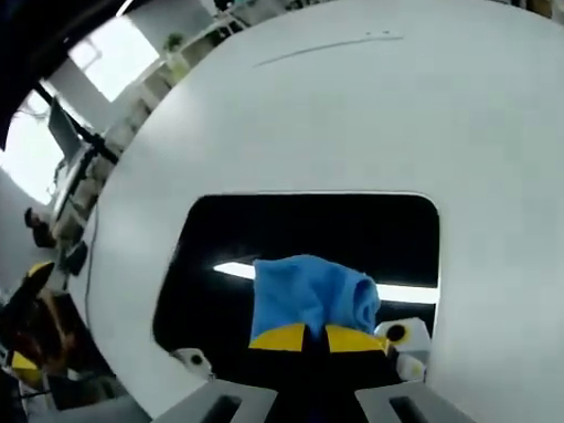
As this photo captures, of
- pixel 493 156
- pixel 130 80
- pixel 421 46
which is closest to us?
pixel 493 156

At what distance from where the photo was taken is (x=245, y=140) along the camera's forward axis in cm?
26.9

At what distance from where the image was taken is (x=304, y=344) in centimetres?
8.6

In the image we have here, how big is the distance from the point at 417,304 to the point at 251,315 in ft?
0.355

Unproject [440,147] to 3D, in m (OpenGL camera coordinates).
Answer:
(0.126, 0.054, -0.151)

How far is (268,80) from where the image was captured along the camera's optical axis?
34.3 centimetres

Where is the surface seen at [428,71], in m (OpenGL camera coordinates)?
(0.171, 0.173, -0.202)

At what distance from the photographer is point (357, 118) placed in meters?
0.207

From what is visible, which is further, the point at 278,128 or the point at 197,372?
the point at 278,128

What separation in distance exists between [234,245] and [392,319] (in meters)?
0.131

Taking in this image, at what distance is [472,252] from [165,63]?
4.893m

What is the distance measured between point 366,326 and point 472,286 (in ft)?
0.234

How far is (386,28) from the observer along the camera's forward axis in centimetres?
31.1

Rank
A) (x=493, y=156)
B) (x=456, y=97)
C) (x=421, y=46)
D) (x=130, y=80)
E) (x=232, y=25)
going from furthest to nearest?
(x=130, y=80)
(x=232, y=25)
(x=421, y=46)
(x=456, y=97)
(x=493, y=156)

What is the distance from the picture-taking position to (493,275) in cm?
9.3

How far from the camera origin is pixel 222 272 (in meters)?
0.180

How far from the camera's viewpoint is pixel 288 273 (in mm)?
125

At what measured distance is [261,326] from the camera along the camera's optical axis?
4.76 inches

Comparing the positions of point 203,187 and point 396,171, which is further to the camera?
point 203,187

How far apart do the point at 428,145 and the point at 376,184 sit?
6.0 centimetres

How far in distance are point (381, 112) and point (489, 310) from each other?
0.635ft

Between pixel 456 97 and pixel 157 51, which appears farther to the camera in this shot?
pixel 157 51

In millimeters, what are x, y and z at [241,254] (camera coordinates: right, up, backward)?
(-32, -34, -179)
